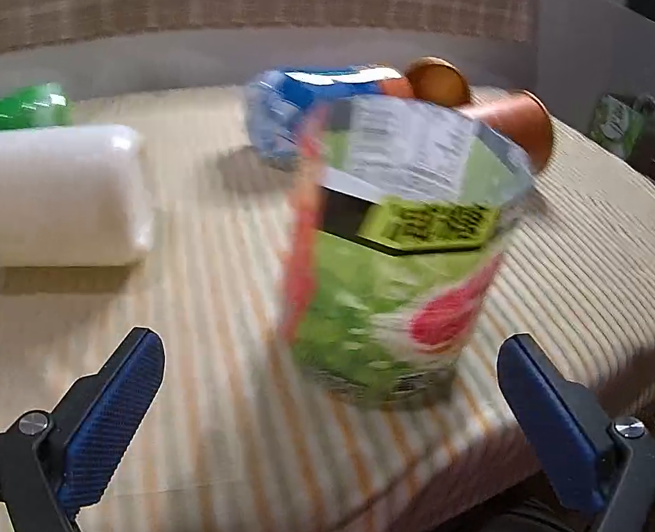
Can you estimate how far the white cup located at column 55, row 195 is from the surface at column 372, row 378, in centimeters? No need to be exact. Digits only.
Answer: 15
Could you figure out which of the green noodle cup located at column 394, row 278 and the surface at column 153, row 314 is farther away?
Answer: surface at column 153, row 314
depth from camera for the white cup located at column 55, row 195
Report lengths in centimeters. No need to be exact. Digits only.
Answer: 16
Say how far the green noodle cup located at column 394, row 278 is from the surface at column 207, row 89. Report lengths in centimeters. No need to be exact. Digits only.
Answer: 38
Next, the distance between the surface at column 83, row 12 and the surface at column 153, row 314. Report lengths in centimeters. No need to be exact. Digits only.
Answer: 36
Which is the closer of the two, the surface at column 83, row 12 or the surface at column 113, row 347?
Answer: surface at column 113, row 347
Tell me how far it is between the surface at column 489, row 343 and the surface at column 113, row 347. Report lengths in centimeters. No need to be exact. Digits only.
Answer: 18
I'd like the distance from the camera to the surface at column 372, row 378. Report lengths in centimeters. No need to be exact. Digits only.
Answer: 15
